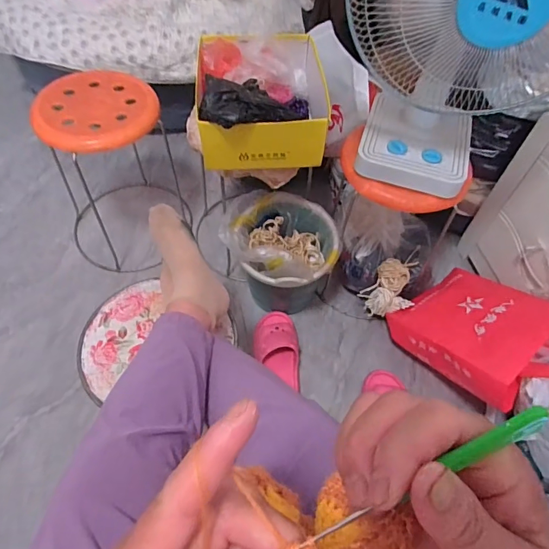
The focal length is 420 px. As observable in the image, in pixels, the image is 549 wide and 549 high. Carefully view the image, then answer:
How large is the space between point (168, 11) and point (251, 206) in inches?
33.62

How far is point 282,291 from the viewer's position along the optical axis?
40.94 inches

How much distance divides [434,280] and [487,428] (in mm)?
1222

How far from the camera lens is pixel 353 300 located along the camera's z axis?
121.3 cm

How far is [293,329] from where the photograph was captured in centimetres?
111.5

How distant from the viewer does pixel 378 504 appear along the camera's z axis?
150mm

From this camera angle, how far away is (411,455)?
0.154 meters

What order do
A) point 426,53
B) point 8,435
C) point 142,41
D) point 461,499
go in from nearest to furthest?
1. point 461,499
2. point 426,53
3. point 8,435
4. point 142,41

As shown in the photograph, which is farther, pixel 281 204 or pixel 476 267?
pixel 476 267

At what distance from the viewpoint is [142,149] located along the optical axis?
5.233 feet

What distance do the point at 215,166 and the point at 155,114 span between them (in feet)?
0.887

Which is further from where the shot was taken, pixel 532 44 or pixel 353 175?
pixel 532 44

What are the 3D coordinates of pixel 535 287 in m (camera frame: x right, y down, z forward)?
(0.647, 0.033, 1.053)

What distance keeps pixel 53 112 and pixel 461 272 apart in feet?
3.549

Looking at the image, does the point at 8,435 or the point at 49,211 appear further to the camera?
the point at 49,211

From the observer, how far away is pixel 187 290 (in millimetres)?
687

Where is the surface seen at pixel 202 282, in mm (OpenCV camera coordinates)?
(-120, 13, 707)

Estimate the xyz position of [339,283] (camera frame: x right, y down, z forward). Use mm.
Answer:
(192, 27, 1262)

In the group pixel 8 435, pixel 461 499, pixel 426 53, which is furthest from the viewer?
pixel 8 435

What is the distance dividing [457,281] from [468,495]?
41.04 inches

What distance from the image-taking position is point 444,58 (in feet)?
2.852

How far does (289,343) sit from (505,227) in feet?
2.166

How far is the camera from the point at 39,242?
4.304 ft
